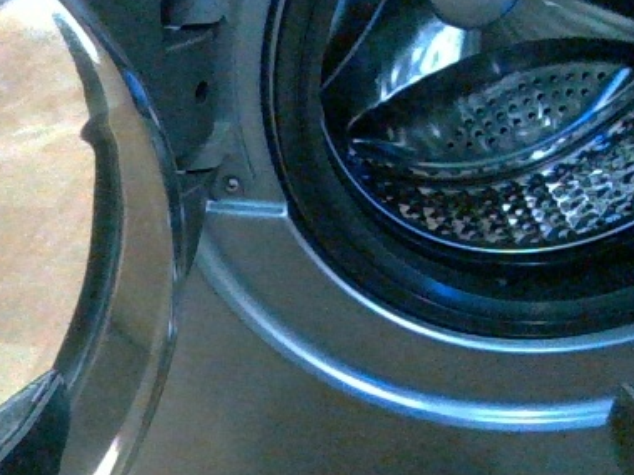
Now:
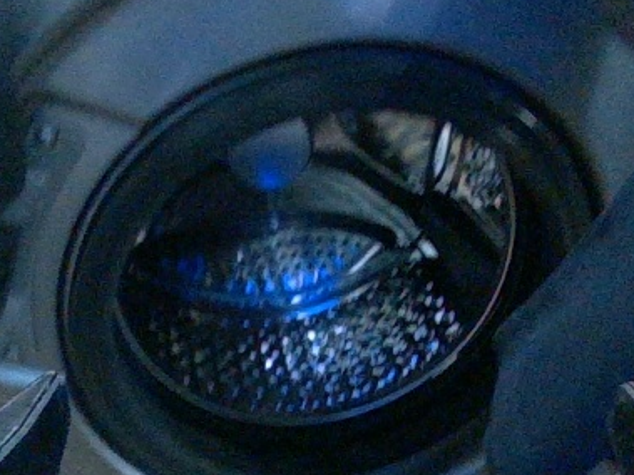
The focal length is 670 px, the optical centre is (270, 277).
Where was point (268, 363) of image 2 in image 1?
[512, 221]
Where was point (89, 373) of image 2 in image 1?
[311, 198]
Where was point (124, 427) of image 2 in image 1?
[358, 257]
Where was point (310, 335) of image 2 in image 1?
[557, 186]
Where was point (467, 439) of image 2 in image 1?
out of view
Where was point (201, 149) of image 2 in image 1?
out of view
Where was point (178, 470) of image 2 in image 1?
[421, 301]
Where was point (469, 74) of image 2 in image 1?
out of view
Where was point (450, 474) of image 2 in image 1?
out of view
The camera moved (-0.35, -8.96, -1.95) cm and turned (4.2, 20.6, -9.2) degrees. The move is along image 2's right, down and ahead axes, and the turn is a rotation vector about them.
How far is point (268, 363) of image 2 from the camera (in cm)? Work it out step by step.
Match in image 1: (512, 221)
Lens distortion: small
With the camera's turn undone = (512, 221) rotated by (-4.2, -20.6, 9.2) degrees = (264, 291)
Shift in y = 291 − 363 = -72 px
Pixels from centre = 291 − 277 = 14 px
Depth = (focal length × move down − pixels from centre × move ahead) ÷ shift = (670 × (-8.96) − 14 × (-1.95)) ÷ (-72) = (-6003.2 − (-27.3)) ÷ (-72) = -5975.9 ÷ (-72) = 83.0 cm
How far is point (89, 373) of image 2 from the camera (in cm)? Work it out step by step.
Match in image 1: (311, 198)
Lens distortion: small
With the camera's turn undone = (311, 198) rotated by (-4.2, -20.6, 9.2) degrees = (74, 233)
Shift in y = 233 − 373 = -140 px
Pixels from centre = 233 − 277 = -44 px
Depth = (focal length × move down − pixels from centre × move ahead) ÷ shift = (670 × (-8.96) − (-44) × (-1.95)) ÷ (-140) = (-6003.2 − 85.8) ÷ (-140) = -6089 ÷ (-140) = 43.5 cm
